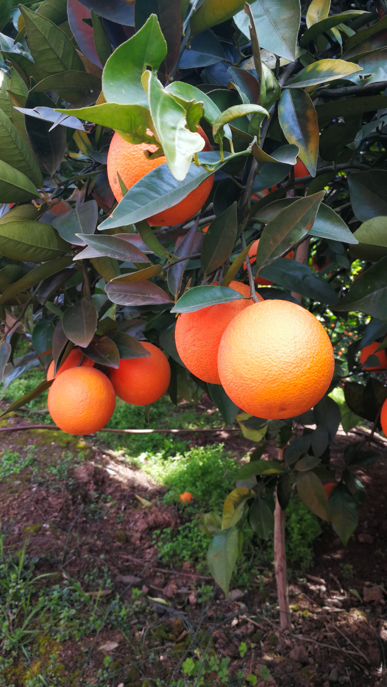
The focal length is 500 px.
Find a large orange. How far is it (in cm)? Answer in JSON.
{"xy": [275, 359], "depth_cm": 39.0}
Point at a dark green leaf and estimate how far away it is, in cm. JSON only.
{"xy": [153, 195], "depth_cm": 36.5}
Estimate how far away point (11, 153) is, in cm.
53.1
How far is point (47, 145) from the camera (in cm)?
56.3
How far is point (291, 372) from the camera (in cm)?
39.3
